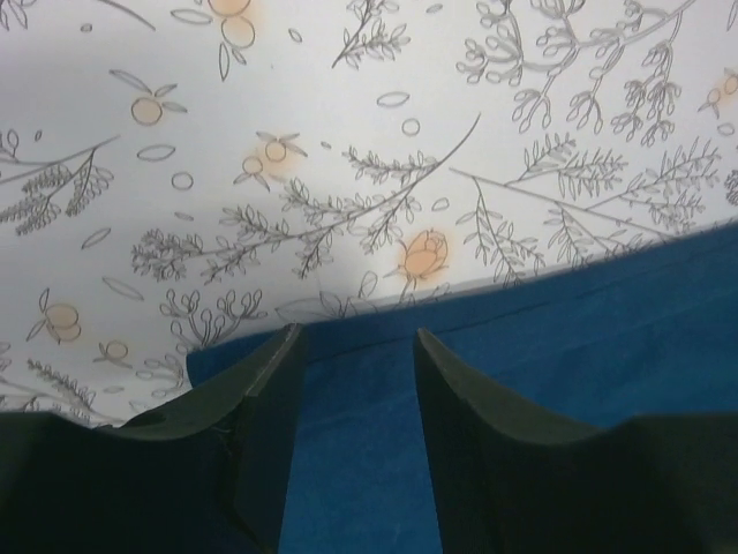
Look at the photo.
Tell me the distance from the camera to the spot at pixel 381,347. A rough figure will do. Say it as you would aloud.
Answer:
one hundred seventy-nine millimetres
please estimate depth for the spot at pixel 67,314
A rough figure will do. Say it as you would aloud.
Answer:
one hundred fifty millimetres
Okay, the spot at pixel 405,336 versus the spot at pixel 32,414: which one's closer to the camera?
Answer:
the spot at pixel 32,414
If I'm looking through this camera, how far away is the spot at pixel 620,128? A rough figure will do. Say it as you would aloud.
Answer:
one hundred seventy-eight millimetres
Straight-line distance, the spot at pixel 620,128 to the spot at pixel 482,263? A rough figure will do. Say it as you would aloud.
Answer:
seventy-seven millimetres
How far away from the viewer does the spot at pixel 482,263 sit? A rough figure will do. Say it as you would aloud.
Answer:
one hundred eighty-two millimetres
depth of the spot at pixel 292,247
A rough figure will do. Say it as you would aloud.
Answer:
one hundred sixty-one millimetres
